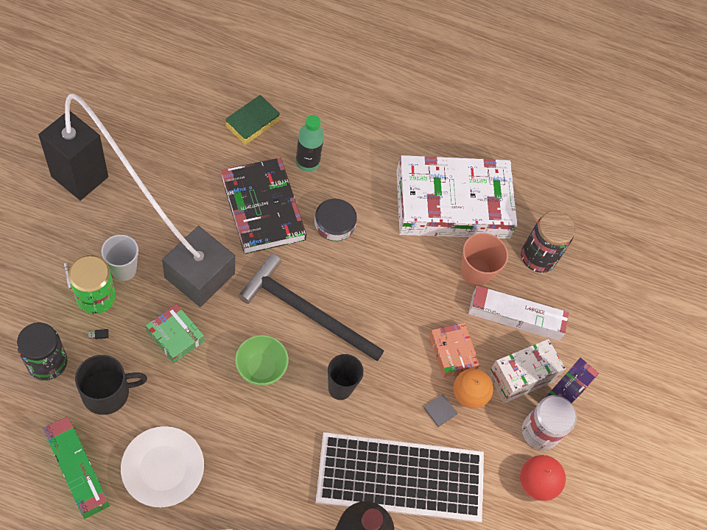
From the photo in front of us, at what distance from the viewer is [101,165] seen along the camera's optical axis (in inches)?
76.73

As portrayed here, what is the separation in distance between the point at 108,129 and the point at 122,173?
0.371ft

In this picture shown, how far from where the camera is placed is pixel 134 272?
74.76 inches

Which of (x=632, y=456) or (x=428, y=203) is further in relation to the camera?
(x=428, y=203)

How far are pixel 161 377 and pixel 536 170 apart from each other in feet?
3.004

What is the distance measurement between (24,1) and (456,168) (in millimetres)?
1031

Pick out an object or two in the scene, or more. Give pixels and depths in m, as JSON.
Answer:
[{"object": "mug", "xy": [104, 383], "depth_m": 1.806}]

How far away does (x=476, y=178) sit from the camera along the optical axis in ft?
6.674

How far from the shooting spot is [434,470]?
179.1cm

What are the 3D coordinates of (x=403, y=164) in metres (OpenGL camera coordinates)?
(0.103, 0.208, -2.029)

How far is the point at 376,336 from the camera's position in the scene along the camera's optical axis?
6.282ft

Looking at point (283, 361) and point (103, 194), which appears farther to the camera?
point (103, 194)

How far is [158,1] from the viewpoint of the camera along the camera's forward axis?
2223mm

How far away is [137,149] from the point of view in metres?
2.043

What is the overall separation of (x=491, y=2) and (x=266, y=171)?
73.6 centimetres

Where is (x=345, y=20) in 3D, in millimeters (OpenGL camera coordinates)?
(-18, 562, -2260)

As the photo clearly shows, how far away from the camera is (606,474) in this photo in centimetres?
184.3

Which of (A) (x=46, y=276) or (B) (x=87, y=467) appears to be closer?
(B) (x=87, y=467)
